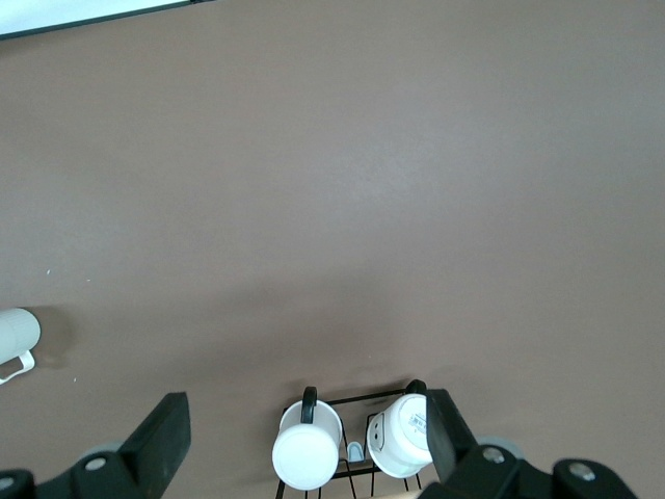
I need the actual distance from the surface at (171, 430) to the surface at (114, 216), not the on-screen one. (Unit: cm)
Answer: 60.5
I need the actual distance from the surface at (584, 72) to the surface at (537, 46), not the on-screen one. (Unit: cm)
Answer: 8.3
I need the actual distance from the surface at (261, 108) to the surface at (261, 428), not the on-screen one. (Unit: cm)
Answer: 52.4
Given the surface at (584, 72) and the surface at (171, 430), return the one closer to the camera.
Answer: surface at (171, 430)
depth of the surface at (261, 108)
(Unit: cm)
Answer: 62.6
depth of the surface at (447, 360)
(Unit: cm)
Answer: 66.0
